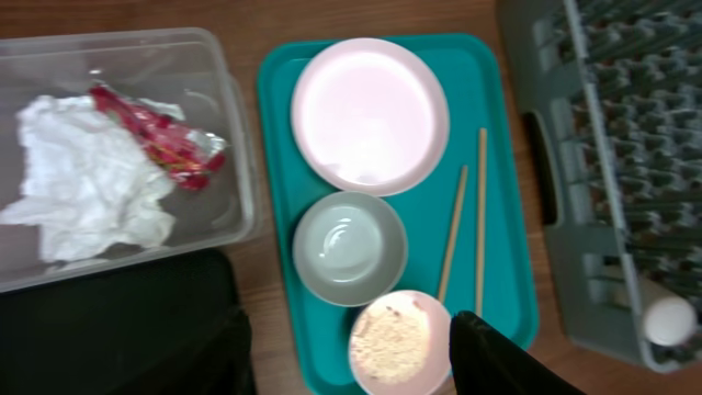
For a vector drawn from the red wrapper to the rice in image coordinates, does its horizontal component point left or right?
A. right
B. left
A
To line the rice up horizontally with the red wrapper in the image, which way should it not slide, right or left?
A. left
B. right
B
